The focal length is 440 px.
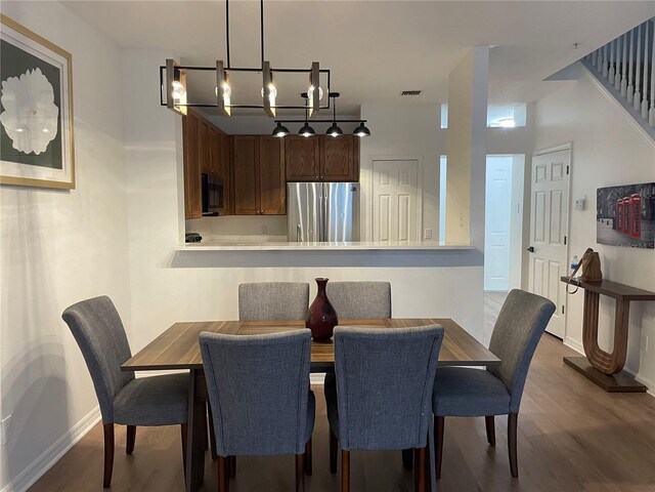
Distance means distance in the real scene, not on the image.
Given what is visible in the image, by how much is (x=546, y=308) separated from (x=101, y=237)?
277 cm

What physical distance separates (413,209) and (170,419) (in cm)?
376

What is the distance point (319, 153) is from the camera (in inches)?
216

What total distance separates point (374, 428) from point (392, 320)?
822mm

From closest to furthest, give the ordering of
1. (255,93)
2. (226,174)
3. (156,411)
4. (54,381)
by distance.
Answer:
(156,411) → (54,381) → (255,93) → (226,174)

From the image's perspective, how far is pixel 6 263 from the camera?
2141 mm

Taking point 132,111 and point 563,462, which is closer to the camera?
point 563,462

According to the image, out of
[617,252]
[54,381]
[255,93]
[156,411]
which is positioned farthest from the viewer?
[255,93]

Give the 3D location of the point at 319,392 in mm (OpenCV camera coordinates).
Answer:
(-60, 1132, 3443)

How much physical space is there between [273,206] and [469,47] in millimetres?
3027

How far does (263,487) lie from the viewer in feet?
7.43

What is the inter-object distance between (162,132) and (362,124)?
77.4 inches

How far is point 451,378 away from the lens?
240 centimetres

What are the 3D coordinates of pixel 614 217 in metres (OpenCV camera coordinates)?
(2.43, -0.24, 3.75)

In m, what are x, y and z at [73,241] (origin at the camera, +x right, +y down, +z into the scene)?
(-1.54, -0.03, 2.69)

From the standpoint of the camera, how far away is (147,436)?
9.25ft

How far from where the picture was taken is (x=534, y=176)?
5250mm

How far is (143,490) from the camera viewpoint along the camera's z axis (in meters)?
2.24

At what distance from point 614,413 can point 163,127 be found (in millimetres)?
3834

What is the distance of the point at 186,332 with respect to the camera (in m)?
2.41

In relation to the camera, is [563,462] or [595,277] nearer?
[563,462]

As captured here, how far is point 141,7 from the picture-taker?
2.62m

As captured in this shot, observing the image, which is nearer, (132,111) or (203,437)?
(203,437)
